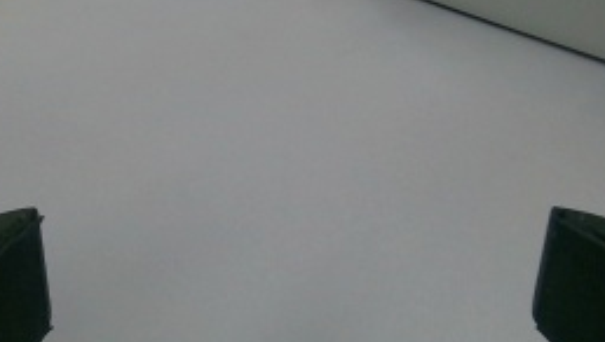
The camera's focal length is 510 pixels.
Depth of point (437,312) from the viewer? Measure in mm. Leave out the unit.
187
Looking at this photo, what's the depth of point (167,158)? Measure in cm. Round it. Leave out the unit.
24
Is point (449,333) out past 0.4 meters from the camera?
No
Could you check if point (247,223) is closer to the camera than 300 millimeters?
Yes
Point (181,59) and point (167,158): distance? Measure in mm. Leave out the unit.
100
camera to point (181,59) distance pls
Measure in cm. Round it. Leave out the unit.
31
